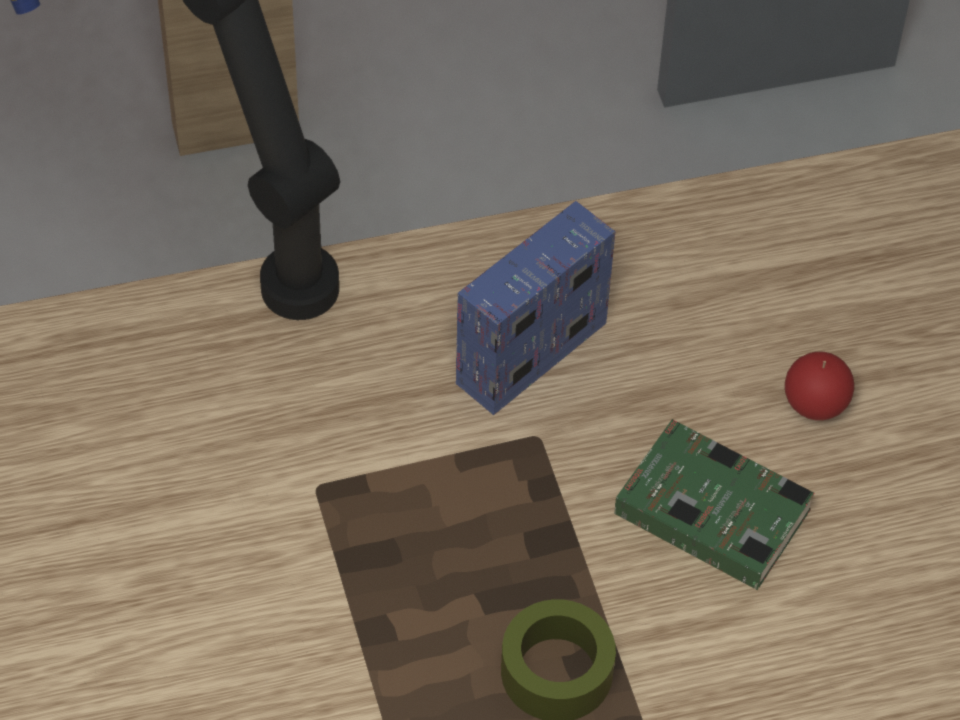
How far off is the book located at column 714, row 504 from whoever took this picture? Answer in a sentence.
The camera is 2.71 m from the book located at column 714, row 504.
Give the depth of the surface at column 232, row 179 relative to the camera. Tell me briefly.
Estimated at 4.15 m.
Depth of the box located at column 533, row 307 from the viewer? Tell me briefly.
About 2.72 m from the camera.
Okay, the surface at column 269, row 237 versus the surface at column 845, row 445: which one's closer to the camera? Answer in a sentence.
The surface at column 845, row 445 is closer to the camera.
Give me the direct distance from the book located at column 714, row 504 to the box located at column 533, row 307. Answer in a sentence.
They're about 0.28 m apart.
The surface at column 864, row 39 — depth? Tell me briefly.
Somewhere near 4.24 m.
Estimate the camera's range to the surface at column 689, row 684. Tell me briefly.
Depth: 2.62 m.
